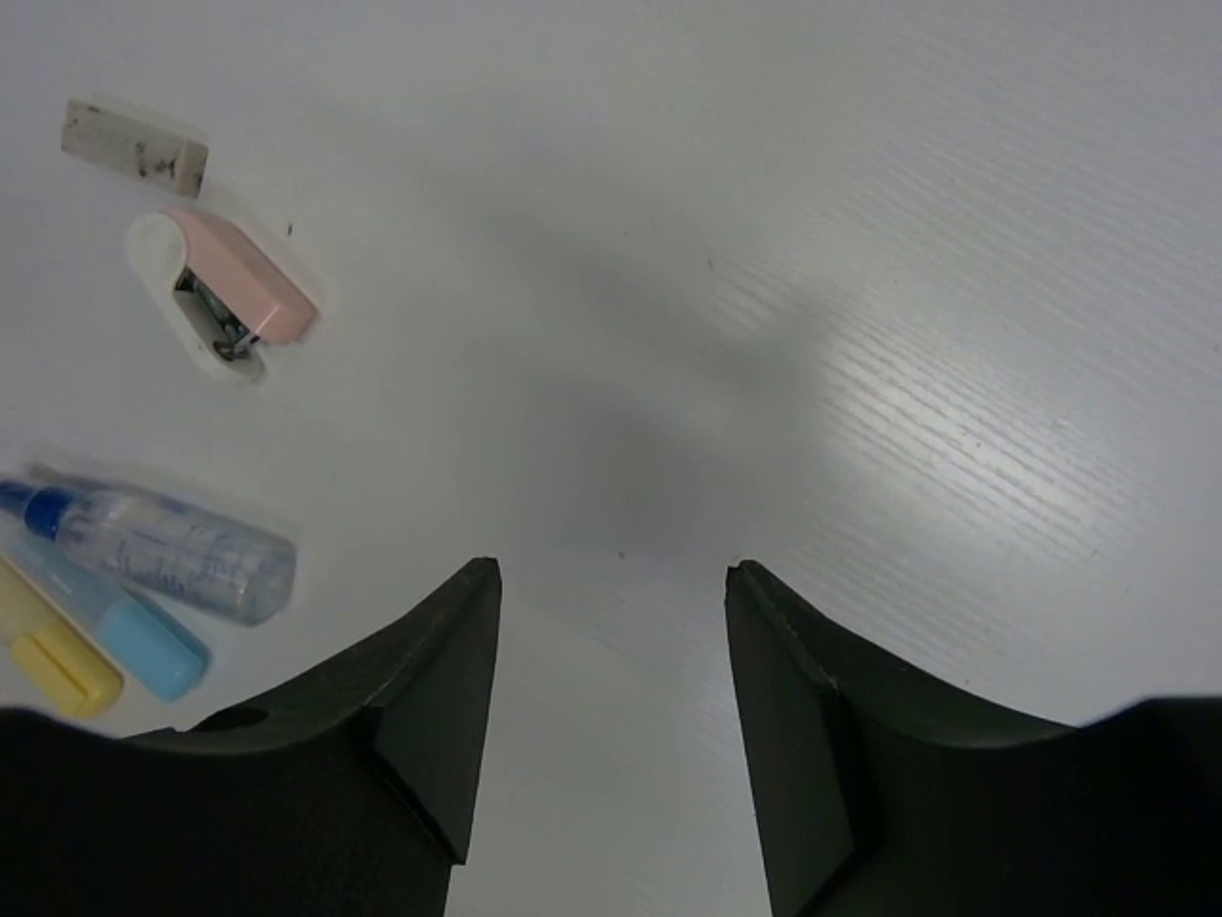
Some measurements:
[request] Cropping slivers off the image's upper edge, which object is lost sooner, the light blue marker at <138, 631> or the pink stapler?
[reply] the pink stapler
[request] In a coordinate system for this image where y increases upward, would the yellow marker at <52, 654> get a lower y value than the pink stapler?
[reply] yes
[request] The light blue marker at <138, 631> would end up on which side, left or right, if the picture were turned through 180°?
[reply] right
